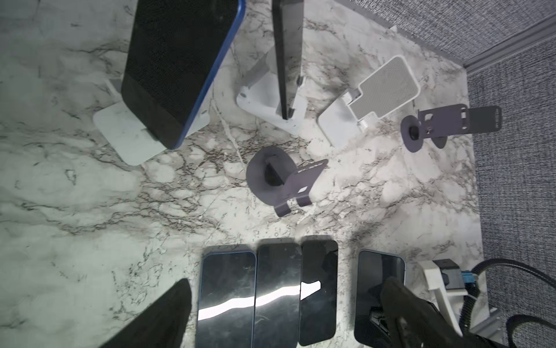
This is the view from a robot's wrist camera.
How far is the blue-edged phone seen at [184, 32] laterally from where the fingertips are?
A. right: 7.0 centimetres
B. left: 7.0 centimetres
B.

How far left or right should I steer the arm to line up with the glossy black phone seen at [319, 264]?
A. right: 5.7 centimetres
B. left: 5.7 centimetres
A.

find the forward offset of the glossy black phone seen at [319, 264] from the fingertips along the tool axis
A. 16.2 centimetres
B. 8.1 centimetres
A.

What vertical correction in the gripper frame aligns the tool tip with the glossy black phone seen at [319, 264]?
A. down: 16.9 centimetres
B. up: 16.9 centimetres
A.

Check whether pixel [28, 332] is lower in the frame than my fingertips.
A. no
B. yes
B.

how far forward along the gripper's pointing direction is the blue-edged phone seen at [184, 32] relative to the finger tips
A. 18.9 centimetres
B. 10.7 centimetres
B.

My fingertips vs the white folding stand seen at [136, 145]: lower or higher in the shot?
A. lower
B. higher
A.

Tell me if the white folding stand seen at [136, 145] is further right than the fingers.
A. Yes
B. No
B.

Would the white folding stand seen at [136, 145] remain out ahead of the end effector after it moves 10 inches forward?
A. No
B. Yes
A.

